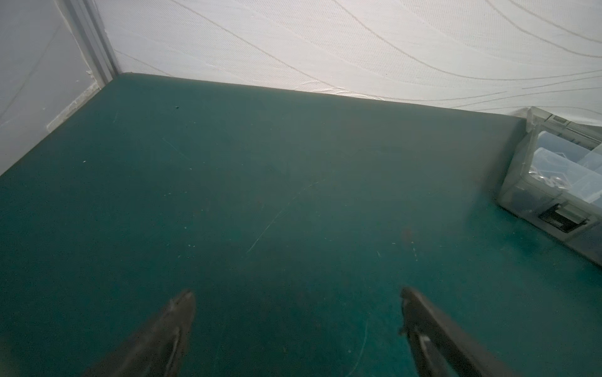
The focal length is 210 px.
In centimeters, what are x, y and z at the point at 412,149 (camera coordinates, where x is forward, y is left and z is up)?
(32.6, -17.2, 5.6)

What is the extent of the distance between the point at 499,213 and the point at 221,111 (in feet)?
1.312

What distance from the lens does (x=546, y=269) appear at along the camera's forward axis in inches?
8.53

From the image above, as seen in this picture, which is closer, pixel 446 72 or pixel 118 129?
pixel 118 129

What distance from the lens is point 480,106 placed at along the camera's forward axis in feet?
1.503

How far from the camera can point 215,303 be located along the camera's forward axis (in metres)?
0.160

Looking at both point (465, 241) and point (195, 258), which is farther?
point (465, 241)

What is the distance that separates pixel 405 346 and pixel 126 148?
340mm

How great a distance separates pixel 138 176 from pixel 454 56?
53.0 cm

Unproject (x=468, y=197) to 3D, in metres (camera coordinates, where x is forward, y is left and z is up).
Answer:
(0.272, -0.214, -0.010)

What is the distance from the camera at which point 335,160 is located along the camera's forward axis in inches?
11.27

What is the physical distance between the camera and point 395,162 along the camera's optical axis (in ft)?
0.984

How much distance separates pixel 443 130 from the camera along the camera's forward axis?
1.232 feet

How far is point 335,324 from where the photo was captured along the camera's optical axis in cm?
16.2

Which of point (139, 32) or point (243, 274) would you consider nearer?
point (243, 274)

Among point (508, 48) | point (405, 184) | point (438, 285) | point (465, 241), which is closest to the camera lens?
point (438, 285)

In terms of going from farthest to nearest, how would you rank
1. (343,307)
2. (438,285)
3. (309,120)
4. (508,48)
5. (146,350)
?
(508,48) > (309,120) > (438,285) > (343,307) > (146,350)

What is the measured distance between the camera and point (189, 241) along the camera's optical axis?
189mm

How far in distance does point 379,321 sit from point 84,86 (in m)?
0.528

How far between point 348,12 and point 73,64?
0.448 m

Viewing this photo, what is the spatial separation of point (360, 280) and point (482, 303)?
0.107 m

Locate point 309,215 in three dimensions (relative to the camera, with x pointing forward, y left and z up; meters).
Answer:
(0.223, -0.009, -0.026)

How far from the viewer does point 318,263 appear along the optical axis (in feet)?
0.627
